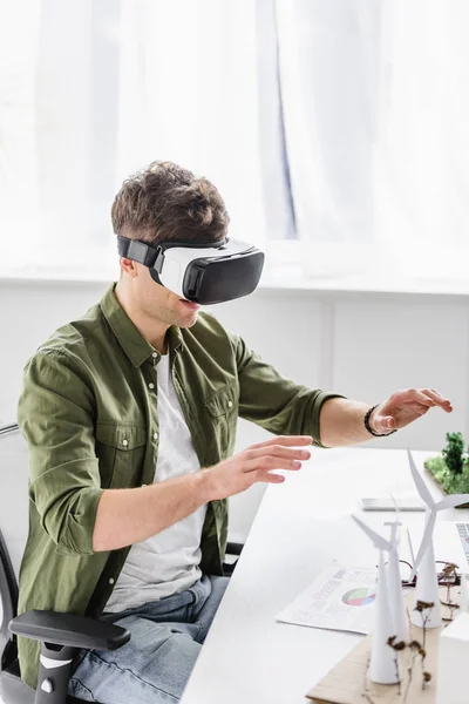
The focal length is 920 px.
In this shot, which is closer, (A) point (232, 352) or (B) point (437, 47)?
(A) point (232, 352)

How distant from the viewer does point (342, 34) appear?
2.97m

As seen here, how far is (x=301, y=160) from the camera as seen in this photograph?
119 inches

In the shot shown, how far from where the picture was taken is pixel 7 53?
3141 millimetres

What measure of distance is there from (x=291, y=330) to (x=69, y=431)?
1607 millimetres

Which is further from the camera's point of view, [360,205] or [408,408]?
[360,205]

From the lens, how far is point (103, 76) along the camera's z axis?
3.11 m

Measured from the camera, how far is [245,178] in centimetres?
308

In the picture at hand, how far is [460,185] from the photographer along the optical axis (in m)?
3.01

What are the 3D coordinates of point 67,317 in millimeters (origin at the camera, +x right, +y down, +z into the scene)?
(-585, -121, 3229)

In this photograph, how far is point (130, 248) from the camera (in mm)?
1784

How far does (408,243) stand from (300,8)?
0.84 meters

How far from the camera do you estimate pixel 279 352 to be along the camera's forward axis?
10.4 feet

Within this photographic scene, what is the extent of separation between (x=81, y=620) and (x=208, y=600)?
39cm

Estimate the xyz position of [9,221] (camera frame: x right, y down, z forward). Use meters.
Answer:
(-0.78, -0.46, 3.21)

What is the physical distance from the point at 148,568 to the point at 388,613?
688 mm

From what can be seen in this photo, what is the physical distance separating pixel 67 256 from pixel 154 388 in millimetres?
1440

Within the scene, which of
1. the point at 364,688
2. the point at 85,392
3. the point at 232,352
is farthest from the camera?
the point at 232,352

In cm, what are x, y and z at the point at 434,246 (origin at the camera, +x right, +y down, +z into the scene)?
(66, -35, 305)

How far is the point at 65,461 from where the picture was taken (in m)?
1.60

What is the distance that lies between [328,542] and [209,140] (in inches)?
65.3

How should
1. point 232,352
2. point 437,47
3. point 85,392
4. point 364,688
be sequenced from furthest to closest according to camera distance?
point 437,47
point 232,352
point 85,392
point 364,688
